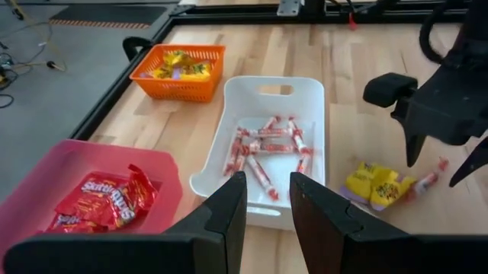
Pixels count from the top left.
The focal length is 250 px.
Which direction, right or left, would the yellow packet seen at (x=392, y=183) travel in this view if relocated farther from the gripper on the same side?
right
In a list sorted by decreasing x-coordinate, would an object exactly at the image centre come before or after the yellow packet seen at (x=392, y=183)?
after
